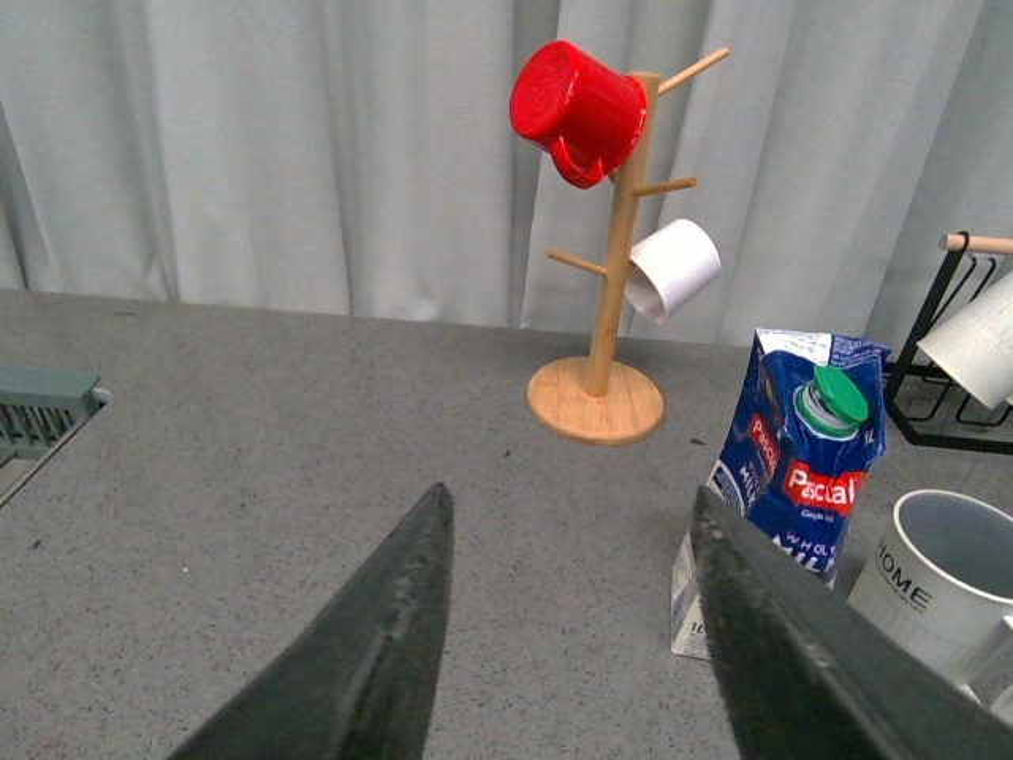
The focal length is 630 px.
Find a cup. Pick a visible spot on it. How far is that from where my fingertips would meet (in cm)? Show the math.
Where the fingertips would meet: pixel (569, 504), depth ≈ 10.2 cm
Cup: pixel (578, 110), depth ≈ 40.5 cm
Forward = object depth − fingertip depth = 40.5 − 10.2 = 30.3 cm
Right of the fingertips ≈ 3.6 cm
Down from the fingertips ≈ -19.8 cm
Distance = √(forward² + right² + down²) = √(30.3² + 3.6² + (-19.8)²) = 36.4 cm
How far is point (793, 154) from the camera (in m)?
0.610
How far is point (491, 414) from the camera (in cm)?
58.9
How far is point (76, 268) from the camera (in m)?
0.726
